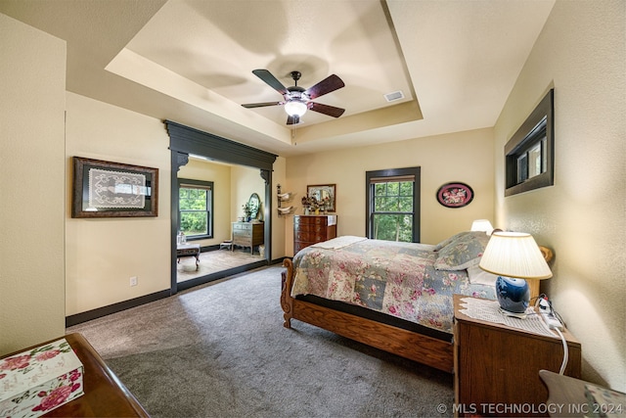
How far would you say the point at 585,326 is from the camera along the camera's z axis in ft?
3.59

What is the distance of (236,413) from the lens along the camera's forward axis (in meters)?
1.51

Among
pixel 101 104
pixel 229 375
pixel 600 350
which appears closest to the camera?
pixel 600 350

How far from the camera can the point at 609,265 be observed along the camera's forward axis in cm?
95

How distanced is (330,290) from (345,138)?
9.42 feet

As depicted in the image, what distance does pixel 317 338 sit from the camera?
7.78ft

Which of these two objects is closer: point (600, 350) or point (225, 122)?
point (600, 350)

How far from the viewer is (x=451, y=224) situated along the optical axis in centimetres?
389

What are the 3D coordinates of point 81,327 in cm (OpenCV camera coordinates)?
(-255, 130, 254)

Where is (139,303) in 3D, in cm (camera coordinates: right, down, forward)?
(-234, 128, 311)

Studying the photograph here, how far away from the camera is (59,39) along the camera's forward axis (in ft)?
5.56

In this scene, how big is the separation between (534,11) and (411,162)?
2741mm

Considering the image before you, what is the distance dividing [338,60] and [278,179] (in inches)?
136

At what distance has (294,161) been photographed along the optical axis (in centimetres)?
563

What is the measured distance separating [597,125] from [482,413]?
1.47 m

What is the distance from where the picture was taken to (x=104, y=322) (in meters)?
2.65

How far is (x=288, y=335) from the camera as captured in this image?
7.94ft

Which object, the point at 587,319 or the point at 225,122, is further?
the point at 225,122

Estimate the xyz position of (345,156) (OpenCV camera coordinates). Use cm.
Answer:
(70, -112, 490)

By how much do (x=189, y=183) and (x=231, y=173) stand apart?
1.34m

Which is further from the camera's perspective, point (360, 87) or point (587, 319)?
point (360, 87)

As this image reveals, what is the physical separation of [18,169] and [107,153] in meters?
1.59

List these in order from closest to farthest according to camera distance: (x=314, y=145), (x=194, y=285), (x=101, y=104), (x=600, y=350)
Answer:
(x=600, y=350) < (x=101, y=104) < (x=194, y=285) < (x=314, y=145)
